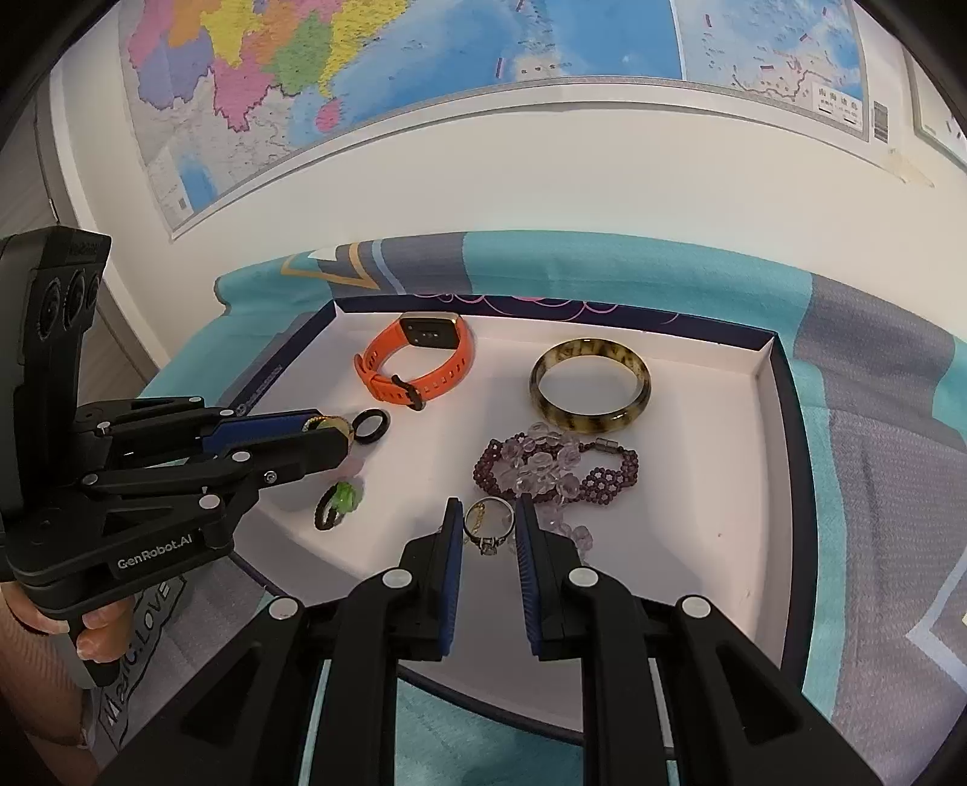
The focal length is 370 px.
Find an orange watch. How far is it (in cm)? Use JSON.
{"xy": [417, 328], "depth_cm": 22.2}
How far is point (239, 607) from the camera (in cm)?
13.6
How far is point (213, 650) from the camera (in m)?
0.119
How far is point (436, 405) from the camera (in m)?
0.197
